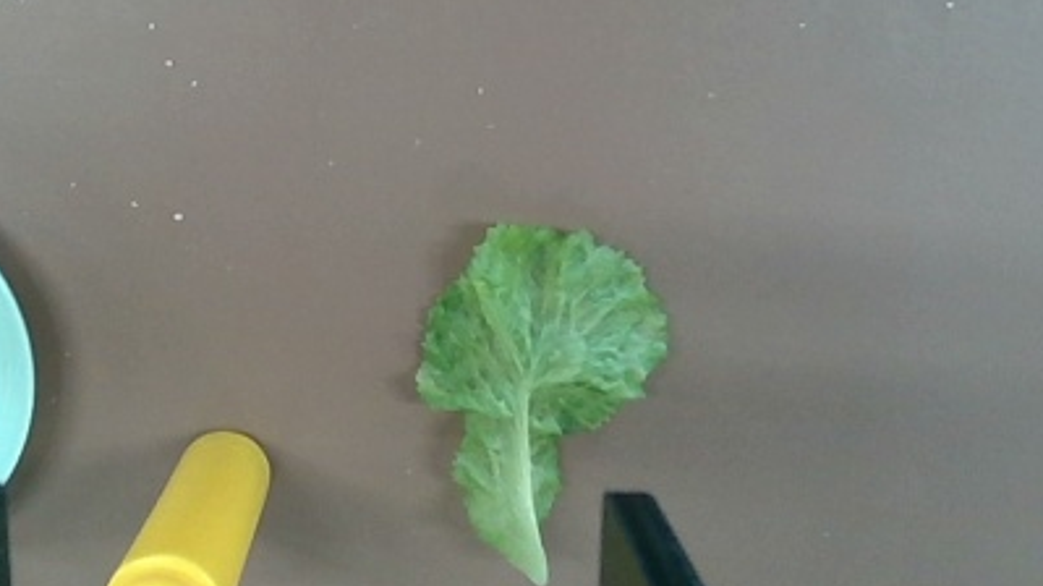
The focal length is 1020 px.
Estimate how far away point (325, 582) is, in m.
0.53
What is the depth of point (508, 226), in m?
0.50
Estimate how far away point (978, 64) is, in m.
0.49
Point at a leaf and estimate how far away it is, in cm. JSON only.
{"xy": [542, 354], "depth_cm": 49.3}
